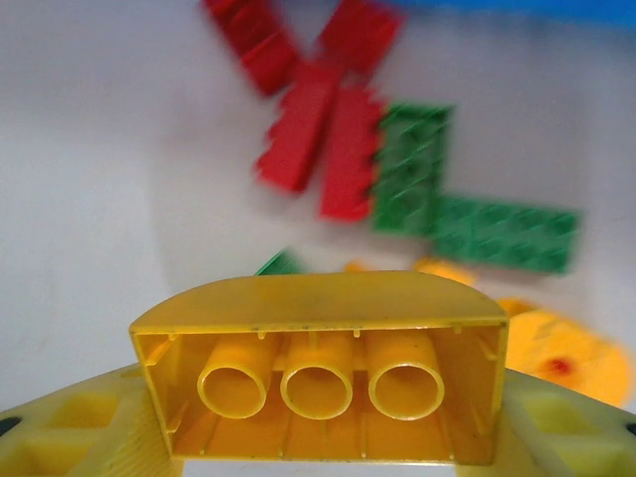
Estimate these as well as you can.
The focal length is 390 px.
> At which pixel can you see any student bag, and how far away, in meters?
I don't see the student bag anywhere in the frame.
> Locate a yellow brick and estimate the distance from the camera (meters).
(320,363), 0.07 metres
